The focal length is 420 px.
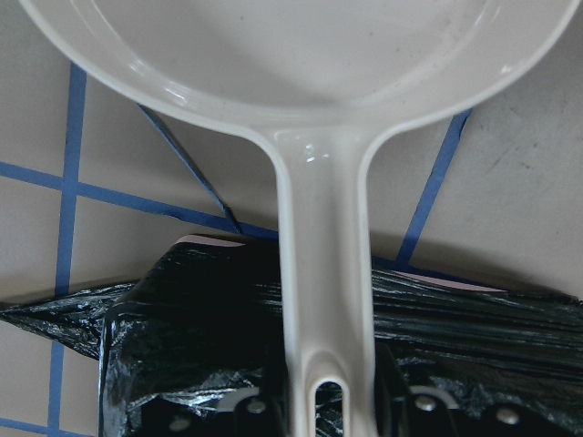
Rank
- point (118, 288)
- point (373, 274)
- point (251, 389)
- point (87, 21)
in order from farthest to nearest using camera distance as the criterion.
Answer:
1. point (118, 288)
2. point (373, 274)
3. point (87, 21)
4. point (251, 389)

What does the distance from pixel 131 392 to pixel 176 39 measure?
0.146 metres

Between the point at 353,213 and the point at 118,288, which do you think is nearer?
the point at 353,213

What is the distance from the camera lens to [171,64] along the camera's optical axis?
18.0 centimetres

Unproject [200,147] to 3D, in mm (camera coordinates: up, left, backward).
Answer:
(48, 60, -274)

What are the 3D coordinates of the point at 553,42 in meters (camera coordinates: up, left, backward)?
(0.065, -0.094, -0.153)

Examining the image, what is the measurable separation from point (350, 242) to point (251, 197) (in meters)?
0.155

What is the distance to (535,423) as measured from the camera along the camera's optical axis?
102 millimetres

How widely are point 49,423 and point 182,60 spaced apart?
342 millimetres

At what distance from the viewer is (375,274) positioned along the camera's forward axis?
0.923 feet

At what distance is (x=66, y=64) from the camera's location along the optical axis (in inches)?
10.07

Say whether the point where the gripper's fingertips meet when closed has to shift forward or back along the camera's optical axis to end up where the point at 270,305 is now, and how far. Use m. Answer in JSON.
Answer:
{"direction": "forward", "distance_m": 0.059}

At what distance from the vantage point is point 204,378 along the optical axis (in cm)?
16.5

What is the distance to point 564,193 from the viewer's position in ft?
0.934

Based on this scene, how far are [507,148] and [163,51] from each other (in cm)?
21.7

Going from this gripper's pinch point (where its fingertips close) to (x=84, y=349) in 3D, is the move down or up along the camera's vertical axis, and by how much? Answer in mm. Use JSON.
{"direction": "down", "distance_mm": 43}

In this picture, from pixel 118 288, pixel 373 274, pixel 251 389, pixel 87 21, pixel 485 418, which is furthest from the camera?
pixel 118 288

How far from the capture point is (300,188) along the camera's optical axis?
0.142 meters

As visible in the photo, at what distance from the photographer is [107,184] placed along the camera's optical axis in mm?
283

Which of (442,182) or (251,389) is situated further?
(442,182)

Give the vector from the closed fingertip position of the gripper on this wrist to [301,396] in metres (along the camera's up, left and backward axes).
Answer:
(0.000, 0.010, 0.023)

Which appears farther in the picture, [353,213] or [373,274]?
[373,274]

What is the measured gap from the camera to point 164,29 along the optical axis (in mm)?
180

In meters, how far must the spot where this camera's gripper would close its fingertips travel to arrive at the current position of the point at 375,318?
0.079

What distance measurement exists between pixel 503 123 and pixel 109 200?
26.3cm

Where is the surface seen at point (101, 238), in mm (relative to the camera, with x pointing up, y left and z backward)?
(-13, 136, -298)

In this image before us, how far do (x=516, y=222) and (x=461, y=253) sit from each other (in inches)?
1.67
